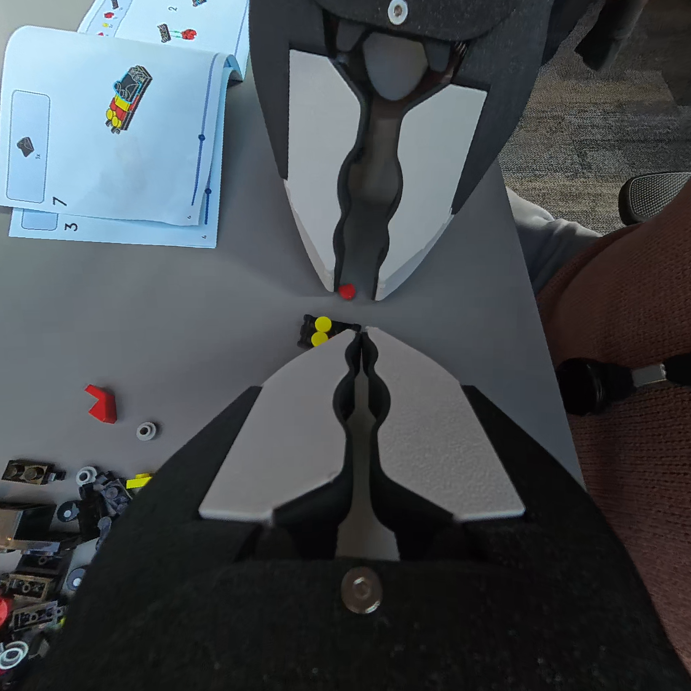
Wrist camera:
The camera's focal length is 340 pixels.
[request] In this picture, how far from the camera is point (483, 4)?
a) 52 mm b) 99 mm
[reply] b)
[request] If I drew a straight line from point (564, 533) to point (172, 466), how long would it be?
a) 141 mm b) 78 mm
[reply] b)
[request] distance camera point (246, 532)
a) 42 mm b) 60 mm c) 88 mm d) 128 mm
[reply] b)
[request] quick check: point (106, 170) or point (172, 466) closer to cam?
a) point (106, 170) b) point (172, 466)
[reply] b)
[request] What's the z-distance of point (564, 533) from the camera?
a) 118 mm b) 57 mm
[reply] b)
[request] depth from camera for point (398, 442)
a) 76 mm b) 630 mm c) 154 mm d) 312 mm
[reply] a)
